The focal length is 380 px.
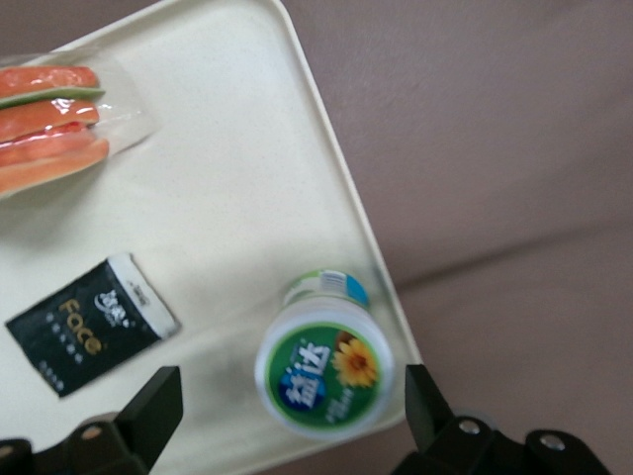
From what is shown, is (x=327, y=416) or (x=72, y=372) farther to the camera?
(x=72, y=372)

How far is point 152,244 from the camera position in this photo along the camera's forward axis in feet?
0.746

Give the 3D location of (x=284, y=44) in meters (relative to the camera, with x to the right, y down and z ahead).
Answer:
(-0.020, -0.107, 0.209)

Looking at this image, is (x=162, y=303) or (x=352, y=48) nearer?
(x=352, y=48)

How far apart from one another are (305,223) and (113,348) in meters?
0.129

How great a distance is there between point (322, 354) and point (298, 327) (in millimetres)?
16

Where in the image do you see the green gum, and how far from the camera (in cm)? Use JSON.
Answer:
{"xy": [325, 369], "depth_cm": 15.6}

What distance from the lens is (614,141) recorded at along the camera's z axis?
0.210m

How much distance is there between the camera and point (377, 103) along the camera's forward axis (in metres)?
0.213

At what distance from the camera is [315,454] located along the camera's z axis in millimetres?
242

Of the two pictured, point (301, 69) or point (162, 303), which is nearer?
point (301, 69)

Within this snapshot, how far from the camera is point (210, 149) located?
21.9cm

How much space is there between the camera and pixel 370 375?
0.155m

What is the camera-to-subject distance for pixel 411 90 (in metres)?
0.211

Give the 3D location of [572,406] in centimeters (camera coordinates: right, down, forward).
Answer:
(15.4, 10.3, 23.1)

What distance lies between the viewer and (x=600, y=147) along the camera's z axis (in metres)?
0.211

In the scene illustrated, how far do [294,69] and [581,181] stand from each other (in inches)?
6.82

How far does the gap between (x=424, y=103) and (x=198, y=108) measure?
12.8 centimetres
